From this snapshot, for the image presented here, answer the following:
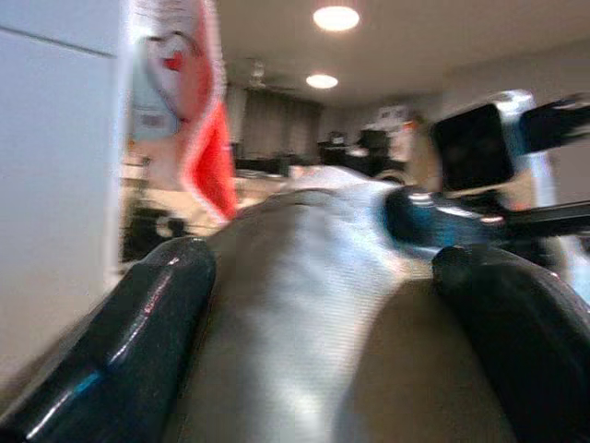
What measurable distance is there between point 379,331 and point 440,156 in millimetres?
146

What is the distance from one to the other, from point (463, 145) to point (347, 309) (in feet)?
0.480

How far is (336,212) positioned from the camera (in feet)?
0.341

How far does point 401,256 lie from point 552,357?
5.1 cm

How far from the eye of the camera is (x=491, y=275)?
0.078m

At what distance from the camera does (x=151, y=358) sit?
0.215 ft

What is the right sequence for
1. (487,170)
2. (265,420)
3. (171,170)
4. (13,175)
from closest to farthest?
(265,420), (487,170), (13,175), (171,170)

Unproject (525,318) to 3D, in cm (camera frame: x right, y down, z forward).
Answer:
(4.1, 1.8, 6.8)

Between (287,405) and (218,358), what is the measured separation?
0.60 inches

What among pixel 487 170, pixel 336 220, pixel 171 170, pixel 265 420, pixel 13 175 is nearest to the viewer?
pixel 265 420

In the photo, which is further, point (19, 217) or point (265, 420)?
point (19, 217)

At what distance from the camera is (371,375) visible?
0.262 ft

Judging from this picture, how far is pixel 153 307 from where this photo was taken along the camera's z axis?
68 millimetres

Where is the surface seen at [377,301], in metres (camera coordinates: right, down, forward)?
(0.019, 0.019, 0.092)

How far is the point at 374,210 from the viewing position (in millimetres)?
111

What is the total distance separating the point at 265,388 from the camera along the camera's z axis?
6.7 cm

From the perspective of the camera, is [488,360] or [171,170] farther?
[171,170]

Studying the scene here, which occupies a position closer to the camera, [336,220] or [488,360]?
[488,360]

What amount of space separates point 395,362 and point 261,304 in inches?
1.29

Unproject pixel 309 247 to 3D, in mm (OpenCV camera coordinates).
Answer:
(3, 7, 95)

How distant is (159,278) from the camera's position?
7.4 centimetres

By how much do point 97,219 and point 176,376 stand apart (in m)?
0.291

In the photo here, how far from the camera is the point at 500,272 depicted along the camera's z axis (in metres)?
0.076
